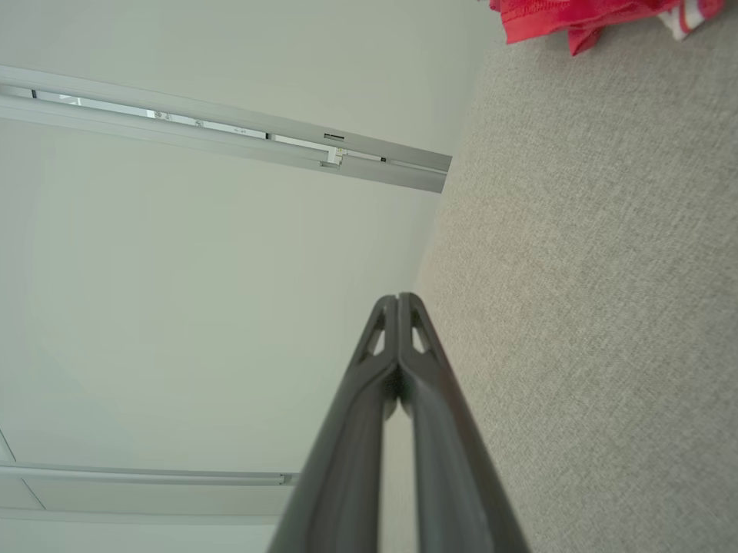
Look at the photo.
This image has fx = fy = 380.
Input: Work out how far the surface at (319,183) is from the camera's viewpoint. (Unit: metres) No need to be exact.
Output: roughly 0.71 metres
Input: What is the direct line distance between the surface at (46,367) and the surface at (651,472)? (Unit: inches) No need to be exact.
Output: roughly 45 inches
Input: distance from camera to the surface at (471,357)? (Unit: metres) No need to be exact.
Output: roughly 0.29 metres
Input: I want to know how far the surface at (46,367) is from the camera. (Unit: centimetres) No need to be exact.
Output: roughly 88 centimetres
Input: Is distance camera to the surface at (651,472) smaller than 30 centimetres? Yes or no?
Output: yes
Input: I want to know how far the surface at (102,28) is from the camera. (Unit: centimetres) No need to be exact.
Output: roughly 56 centimetres
